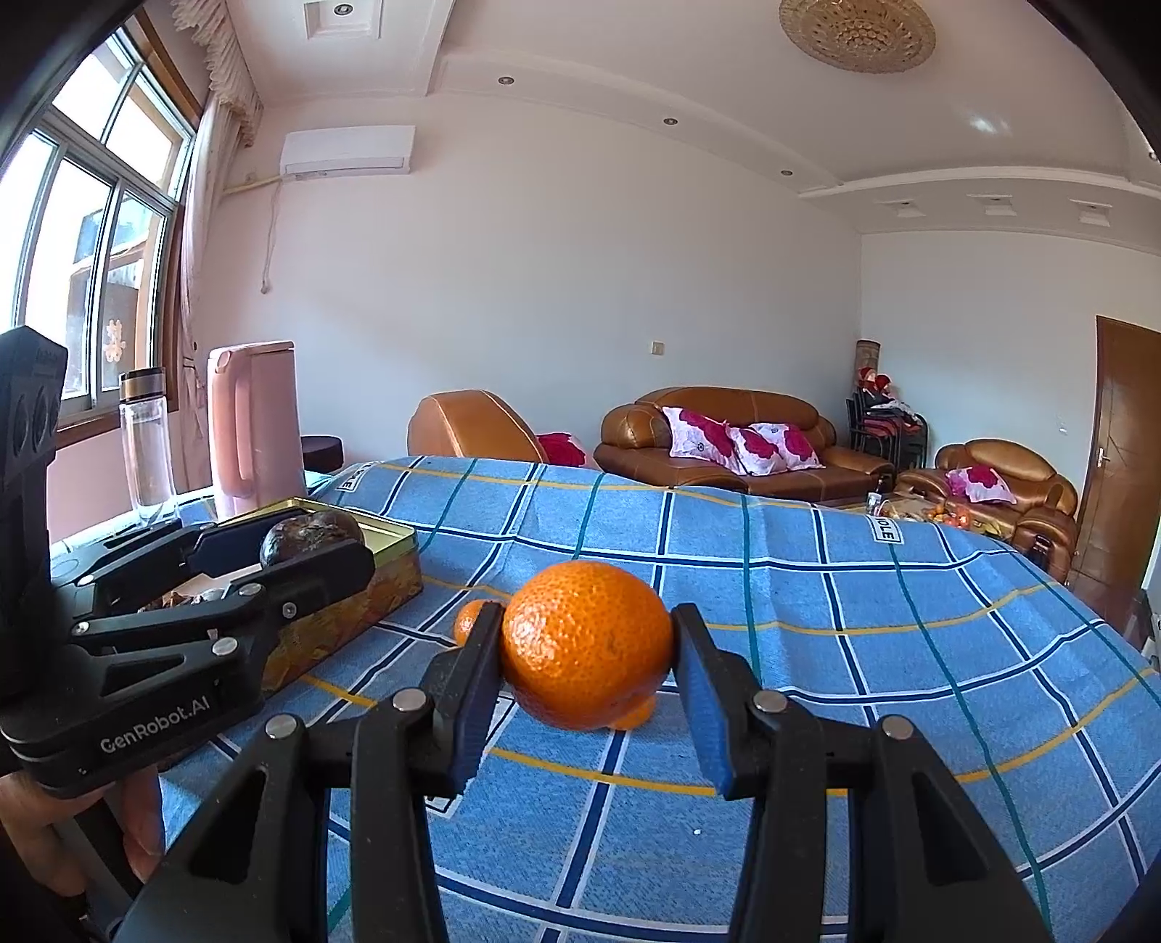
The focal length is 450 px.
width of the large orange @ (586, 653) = 4.0 cm
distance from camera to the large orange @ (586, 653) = 9.3 cm
